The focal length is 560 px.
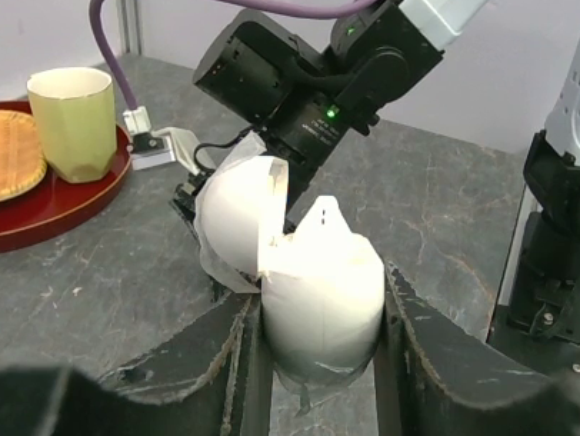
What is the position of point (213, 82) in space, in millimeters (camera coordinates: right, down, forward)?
(-53, -95, 394)

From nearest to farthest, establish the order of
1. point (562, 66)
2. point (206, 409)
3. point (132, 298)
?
point (206, 409) → point (132, 298) → point (562, 66)

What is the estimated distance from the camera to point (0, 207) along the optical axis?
602mm

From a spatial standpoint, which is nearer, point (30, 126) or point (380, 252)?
point (380, 252)

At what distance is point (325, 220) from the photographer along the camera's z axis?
0.417ft

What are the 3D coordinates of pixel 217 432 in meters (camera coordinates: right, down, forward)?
(-0.008, 0.024, 0.065)

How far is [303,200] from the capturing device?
2.134 ft

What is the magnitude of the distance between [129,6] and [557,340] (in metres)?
0.87

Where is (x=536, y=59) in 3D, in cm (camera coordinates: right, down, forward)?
(34.0, -21.9, 74.0)

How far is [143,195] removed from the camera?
64.7 cm

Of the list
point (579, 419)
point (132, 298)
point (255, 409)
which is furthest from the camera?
point (132, 298)

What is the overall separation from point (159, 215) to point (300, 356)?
535 mm

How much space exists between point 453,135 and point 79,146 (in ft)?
1.76

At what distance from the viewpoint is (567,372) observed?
1.505 ft

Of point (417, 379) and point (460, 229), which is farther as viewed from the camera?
point (460, 229)

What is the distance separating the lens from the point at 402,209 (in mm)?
650

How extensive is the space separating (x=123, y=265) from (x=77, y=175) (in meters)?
0.14

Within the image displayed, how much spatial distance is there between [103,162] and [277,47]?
32.3cm

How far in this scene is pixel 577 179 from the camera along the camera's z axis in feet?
1.50

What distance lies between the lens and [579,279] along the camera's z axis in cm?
53.4

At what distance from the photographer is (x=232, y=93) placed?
40.0cm

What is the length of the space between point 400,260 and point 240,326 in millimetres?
490
